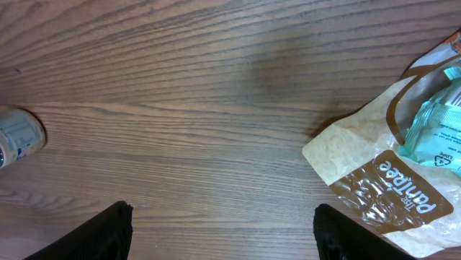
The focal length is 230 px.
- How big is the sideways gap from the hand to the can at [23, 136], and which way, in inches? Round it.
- Left 11 in.
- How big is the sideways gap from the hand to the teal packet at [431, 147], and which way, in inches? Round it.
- Right 6 in.
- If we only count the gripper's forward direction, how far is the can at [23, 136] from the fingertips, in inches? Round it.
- 8 in.
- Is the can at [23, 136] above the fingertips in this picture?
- Yes.
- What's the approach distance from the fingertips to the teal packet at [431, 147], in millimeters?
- 82 mm.
